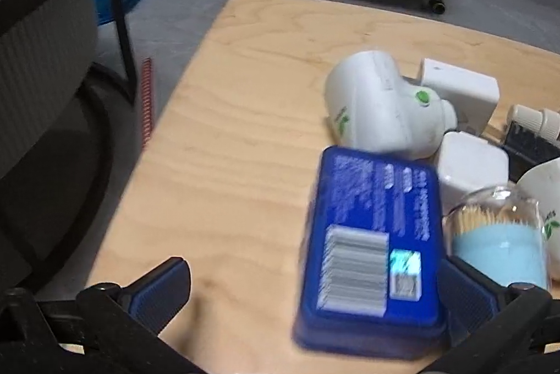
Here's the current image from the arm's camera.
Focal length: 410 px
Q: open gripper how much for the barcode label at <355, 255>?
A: 23 millimetres
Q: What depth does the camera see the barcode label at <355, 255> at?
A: 140 millimetres
